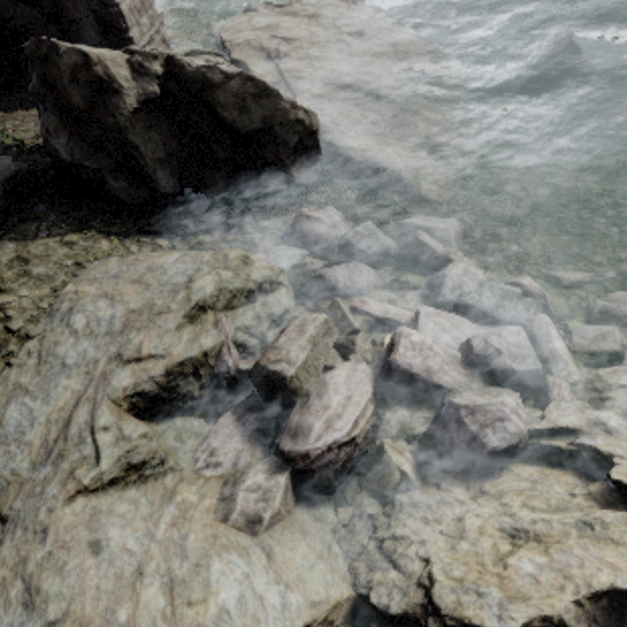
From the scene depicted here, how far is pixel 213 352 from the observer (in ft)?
19.5

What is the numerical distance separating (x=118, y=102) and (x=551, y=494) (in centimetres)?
627

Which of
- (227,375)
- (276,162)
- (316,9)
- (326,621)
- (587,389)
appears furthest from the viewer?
(316,9)

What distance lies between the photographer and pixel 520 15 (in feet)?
39.7

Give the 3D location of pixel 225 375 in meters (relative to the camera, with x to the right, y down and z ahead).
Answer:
(-0.79, 0.50, 5.92)

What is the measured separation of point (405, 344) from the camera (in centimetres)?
549

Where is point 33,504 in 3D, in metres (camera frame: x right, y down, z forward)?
(-2.01, 1.32, 4.86)

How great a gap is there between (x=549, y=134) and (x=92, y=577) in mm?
8044

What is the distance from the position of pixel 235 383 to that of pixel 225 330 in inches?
20.1

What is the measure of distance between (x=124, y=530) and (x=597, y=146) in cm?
763

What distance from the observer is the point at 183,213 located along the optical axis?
827cm

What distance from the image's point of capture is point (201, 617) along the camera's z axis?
163 inches

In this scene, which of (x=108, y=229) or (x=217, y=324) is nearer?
(x=217, y=324)

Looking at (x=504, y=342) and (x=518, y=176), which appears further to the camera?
(x=518, y=176)

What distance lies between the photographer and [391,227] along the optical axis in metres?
7.39

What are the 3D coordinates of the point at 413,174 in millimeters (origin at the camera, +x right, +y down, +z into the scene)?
(1300, -1843, 8267)

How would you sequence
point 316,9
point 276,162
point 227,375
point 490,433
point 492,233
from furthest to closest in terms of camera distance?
point 316,9 → point 276,162 → point 492,233 → point 227,375 → point 490,433

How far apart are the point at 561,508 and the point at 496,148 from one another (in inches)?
236

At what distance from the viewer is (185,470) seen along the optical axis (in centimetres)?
528

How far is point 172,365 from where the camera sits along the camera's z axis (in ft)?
18.9

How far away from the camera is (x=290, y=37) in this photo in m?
11.6

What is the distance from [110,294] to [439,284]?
133 inches
